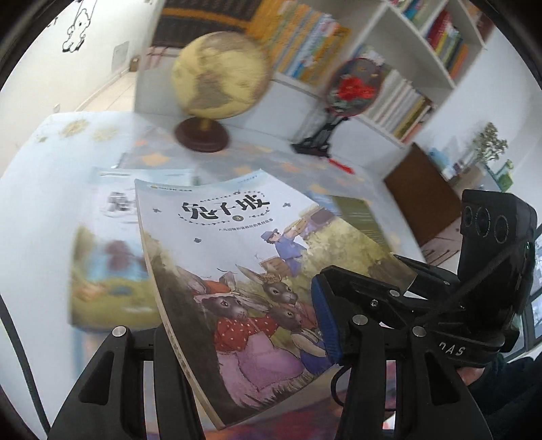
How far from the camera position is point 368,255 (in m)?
0.15

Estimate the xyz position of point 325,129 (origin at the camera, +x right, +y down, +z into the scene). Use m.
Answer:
(0.167, -0.277, 0.545)

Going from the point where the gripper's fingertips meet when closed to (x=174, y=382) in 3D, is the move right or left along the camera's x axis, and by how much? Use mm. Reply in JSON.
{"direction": "left", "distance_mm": 28}

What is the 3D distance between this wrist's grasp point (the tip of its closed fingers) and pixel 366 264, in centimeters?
7.9

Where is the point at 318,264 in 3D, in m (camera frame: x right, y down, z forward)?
(0.036, 0.029, 0.142)

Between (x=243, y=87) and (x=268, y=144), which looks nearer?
(x=243, y=87)

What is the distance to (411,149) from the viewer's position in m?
0.69

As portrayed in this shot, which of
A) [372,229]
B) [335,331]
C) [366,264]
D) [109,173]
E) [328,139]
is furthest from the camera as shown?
[328,139]

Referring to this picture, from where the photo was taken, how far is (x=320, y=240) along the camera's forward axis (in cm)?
16.1

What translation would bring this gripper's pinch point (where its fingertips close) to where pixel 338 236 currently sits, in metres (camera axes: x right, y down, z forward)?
(0.059, -0.025, 0.038)

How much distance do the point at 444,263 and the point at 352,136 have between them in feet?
4.82

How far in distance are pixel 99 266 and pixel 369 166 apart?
886 millimetres

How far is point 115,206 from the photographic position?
0.20 metres

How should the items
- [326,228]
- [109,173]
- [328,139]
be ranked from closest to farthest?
[326,228], [109,173], [328,139]

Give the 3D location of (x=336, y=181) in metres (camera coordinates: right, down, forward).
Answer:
(0.193, -0.121, 0.560)

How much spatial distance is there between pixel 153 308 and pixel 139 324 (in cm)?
2.3

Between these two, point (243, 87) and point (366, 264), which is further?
point (243, 87)

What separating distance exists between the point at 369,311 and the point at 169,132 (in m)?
0.48

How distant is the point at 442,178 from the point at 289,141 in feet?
1.93

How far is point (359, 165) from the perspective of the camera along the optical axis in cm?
74.3

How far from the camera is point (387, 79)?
1.540 ft

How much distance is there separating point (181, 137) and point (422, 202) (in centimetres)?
83.1

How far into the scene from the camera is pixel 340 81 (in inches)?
15.81

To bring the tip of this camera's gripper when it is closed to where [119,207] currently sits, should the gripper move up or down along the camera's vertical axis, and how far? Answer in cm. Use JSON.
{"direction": "up", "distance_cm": 5.6}

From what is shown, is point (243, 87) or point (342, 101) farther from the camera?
point (342, 101)

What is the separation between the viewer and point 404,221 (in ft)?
2.15

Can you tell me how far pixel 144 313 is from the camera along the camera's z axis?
0.16 metres
